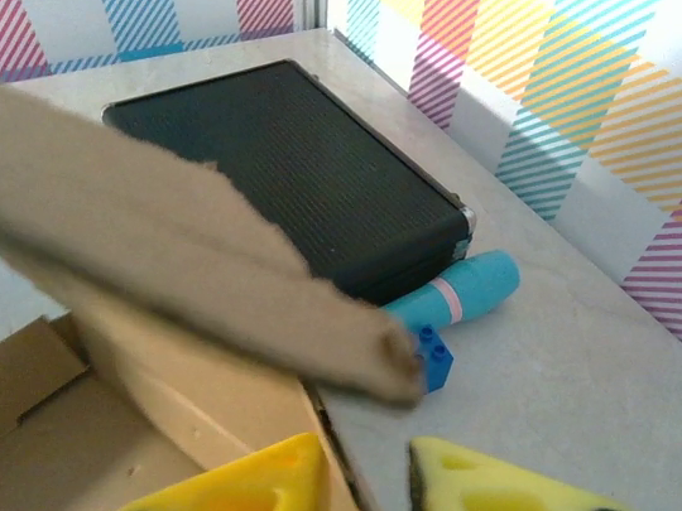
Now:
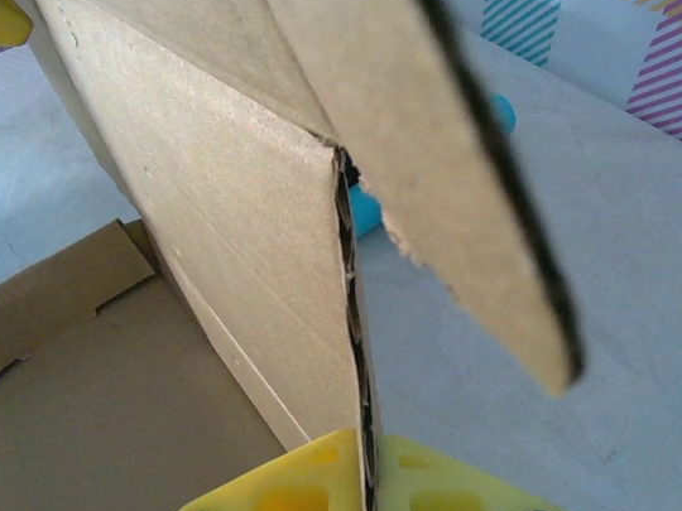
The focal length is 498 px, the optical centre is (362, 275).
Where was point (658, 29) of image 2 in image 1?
[664, 228]
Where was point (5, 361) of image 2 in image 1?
out of view
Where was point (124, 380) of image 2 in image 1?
[68, 496]
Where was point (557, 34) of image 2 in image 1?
[568, 199]
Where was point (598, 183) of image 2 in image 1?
[587, 361]
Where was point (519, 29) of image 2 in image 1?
[532, 182]
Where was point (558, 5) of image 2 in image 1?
[574, 175]
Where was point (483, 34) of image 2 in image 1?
[496, 174]
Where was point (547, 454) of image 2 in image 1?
out of view
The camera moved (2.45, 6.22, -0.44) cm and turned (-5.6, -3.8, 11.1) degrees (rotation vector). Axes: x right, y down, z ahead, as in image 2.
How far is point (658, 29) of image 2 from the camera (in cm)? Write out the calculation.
Same point in image 1: (664, 228)
Lens distortion: small
Corrected for the turn = (664, 228) rotated by (5.6, 3.8, -11.1) degrees = (697, 111)
Parallax in y = 111 - 29 = 82 px
Pixels from centre = 111 - 275 = -164 px
Depth = (focal length * move down - pixels from centre * move ahead) / parallax = (498 * 6.22 - (-164) * (-0.44)) / 82 = (3097.56 - 72.16) / 82 = 3025.4 / 82 = 36.9 cm
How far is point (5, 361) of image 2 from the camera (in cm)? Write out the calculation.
Same point in image 1: out of view, so can't triangulate
Estimated depth ≈ 32.3 cm
